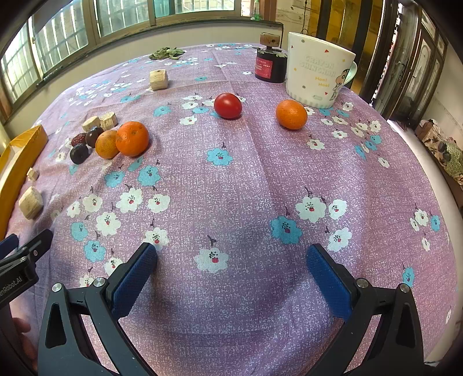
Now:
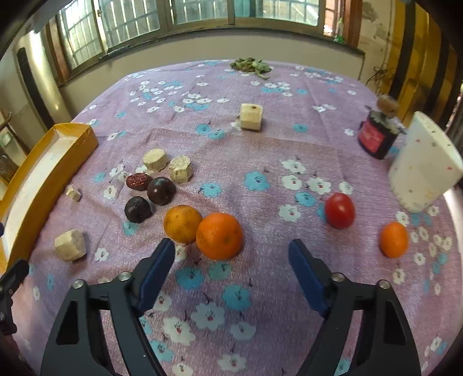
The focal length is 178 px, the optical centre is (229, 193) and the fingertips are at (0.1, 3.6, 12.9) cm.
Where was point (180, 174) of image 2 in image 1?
[108, 122]
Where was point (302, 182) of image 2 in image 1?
[198, 103]
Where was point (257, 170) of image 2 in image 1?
[162, 105]
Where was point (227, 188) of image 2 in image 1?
[141, 121]
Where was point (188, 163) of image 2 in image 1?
[112, 113]
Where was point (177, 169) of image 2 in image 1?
[105, 119]
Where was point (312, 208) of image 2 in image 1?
[206, 113]
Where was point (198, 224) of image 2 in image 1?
[116, 133]
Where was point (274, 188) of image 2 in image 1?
[175, 111]
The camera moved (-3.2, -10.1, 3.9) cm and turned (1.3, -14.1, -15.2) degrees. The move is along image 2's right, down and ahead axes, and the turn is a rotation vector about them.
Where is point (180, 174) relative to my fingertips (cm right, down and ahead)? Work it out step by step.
Match in image 1: (108, 122)
Lens distortion: too large to triangulate
Estimated depth ≈ 17.2 cm
Right of the camera ≈ -4.9 cm
Down from the camera ≈ -1.8 cm
Offset = (right, down, depth) − fingertips = (-4.9, -1.8, 17.2) − (0.1, 3.6, 12.9) = (-5.0, -5.4, 4.3) cm
Between the fingers? no
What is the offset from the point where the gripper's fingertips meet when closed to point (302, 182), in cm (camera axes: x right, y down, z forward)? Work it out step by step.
Match in image 1: (198, 103)
Lens distortion: too large to triangulate
Estimated depth ≈ 17.4 cm
Right of the camera ≈ 7.5 cm
Down from the camera ≈ -1.1 cm
Offset = (right, down, depth) − fingertips = (7.5, -1.1, 17.4) − (0.1, 3.6, 12.9) = (7.4, -4.7, 4.5) cm
Between the fingers? no
